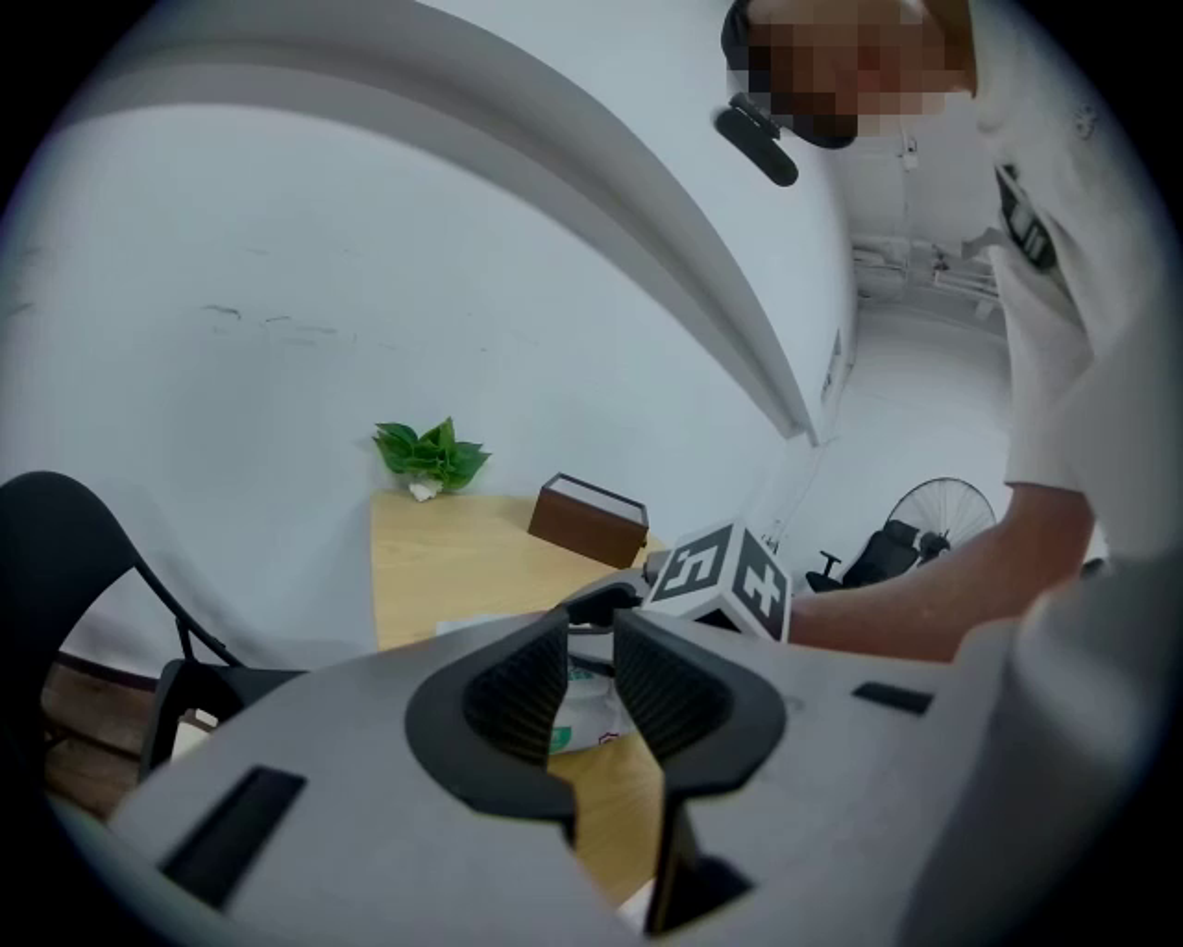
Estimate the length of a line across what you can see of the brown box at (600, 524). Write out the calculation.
Actual size ≈ 20.2 cm
Edges: (538, 500), (643, 541)
Size in the image = sqrt((643 - 538)^2 + (541 - 500)^2) = 113 px
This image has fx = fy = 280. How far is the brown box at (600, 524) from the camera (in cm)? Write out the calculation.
Depth = focal length * actual size / size in the image = 280 * 20.2 / 113 = 50.1 cm
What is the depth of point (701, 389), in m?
0.977
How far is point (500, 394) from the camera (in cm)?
54.7
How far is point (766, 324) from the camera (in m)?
0.841
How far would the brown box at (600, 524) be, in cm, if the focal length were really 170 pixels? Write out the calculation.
Depth = focal length * actual size / size in the image = 170 * 20.2 / 113 = 30.4 cm
